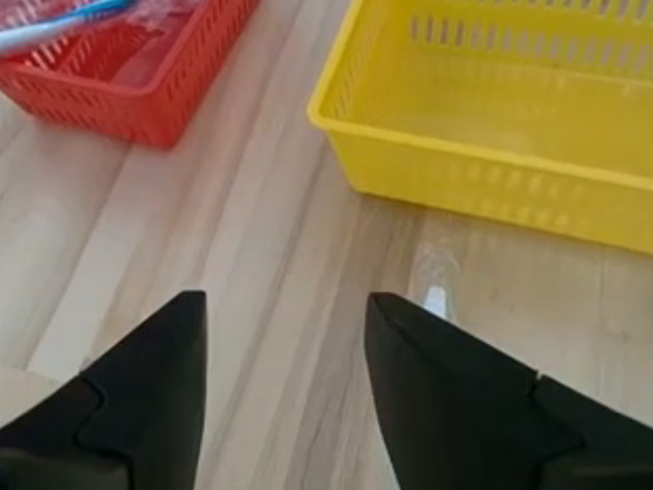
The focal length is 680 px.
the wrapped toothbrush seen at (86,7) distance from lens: 11.9 inches
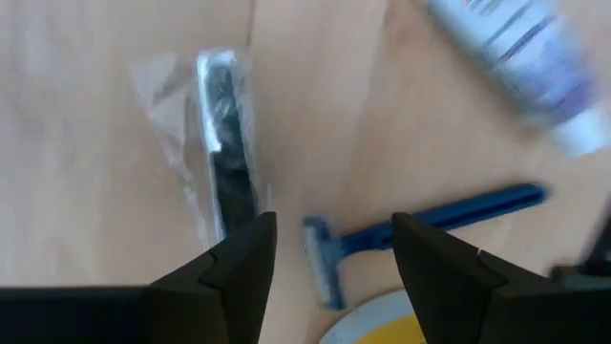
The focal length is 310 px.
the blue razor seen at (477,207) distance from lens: 5.6 inches
